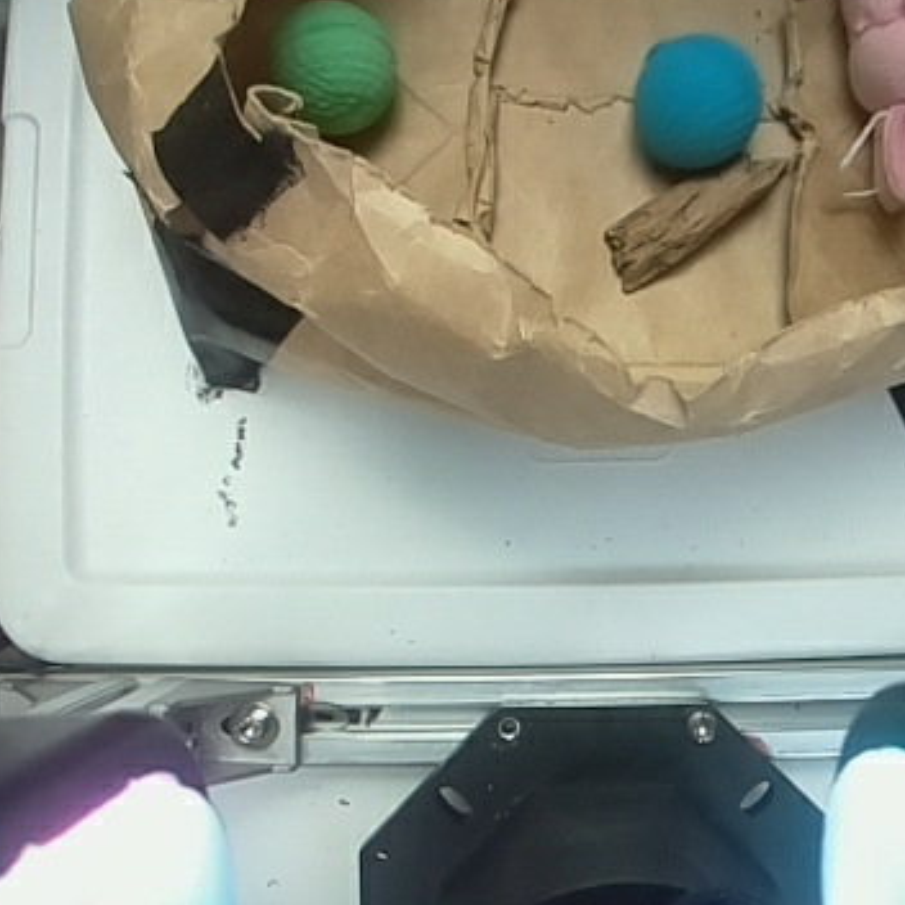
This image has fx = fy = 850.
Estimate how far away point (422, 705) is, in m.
0.28
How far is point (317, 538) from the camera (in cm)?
28.0
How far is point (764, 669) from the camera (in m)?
0.28
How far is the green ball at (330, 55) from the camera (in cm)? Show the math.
Actual size ~ 4.3 cm
Endpoints: (297, 8), (376, 119)
Size in pixels = sqrt((376 - 297)**2 + (119 - 8)**2) = 136 px
Distance from the camera = focal length * actual size / size in pixels = 850 * 4.3 / 136 = 26.9 cm
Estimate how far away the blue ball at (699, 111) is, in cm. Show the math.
Actual size ~ 3.9 cm
Endpoints: (699, 37), (699, 168)
Size in pixels = 168 - 37 = 131 px
Distance from the camera = focal length * actual size / size in pixels = 850 * 3.9 / 131 = 25.3 cm
